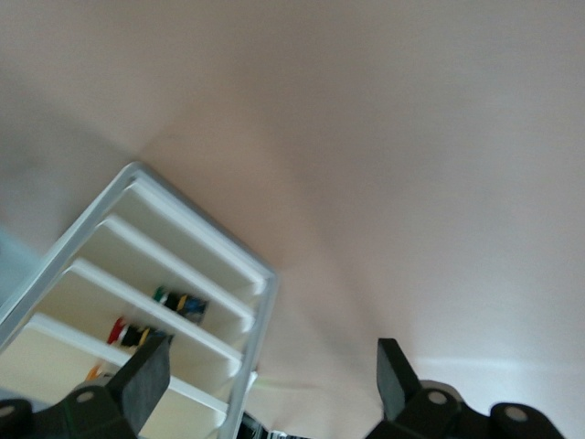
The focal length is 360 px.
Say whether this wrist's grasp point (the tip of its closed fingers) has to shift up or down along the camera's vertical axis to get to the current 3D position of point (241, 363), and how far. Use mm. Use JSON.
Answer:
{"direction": "down", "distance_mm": 132}

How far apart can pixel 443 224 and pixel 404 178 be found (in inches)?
3.41

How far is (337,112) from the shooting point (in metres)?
0.355

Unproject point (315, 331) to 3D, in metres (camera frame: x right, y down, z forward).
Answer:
(0.041, 0.217, 0.711)

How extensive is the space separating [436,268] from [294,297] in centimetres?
25.3

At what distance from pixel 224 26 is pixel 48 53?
0.209 meters

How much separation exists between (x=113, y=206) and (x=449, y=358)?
0.635m

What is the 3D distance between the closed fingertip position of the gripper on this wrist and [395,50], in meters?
0.269

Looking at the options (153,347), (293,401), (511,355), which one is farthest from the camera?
(293,401)

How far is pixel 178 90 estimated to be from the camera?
0.376m

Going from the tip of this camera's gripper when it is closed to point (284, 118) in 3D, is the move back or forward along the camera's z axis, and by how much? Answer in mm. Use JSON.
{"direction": "forward", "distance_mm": 210}

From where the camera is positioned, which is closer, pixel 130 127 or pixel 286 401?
pixel 130 127

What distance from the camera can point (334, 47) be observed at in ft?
1.020

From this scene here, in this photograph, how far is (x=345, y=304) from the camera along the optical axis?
0.611m

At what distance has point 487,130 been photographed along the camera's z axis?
1.096 feet

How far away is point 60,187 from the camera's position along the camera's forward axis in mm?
549

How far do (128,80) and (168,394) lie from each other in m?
0.381

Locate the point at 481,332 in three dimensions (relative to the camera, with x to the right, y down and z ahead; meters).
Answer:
(0.309, 0.181, 0.584)

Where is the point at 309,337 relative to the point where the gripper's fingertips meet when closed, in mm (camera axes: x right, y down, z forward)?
(40, 177, 574)

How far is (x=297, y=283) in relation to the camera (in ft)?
1.966

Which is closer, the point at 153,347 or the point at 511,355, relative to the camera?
the point at 153,347

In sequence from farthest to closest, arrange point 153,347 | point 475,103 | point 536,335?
point 536,335, point 475,103, point 153,347

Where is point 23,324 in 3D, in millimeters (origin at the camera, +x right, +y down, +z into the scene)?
(-256, 95, 331)

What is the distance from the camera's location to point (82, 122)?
0.437 metres

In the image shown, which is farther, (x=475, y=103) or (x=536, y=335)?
(x=536, y=335)

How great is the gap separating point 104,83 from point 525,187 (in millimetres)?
468

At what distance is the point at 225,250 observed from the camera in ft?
1.765
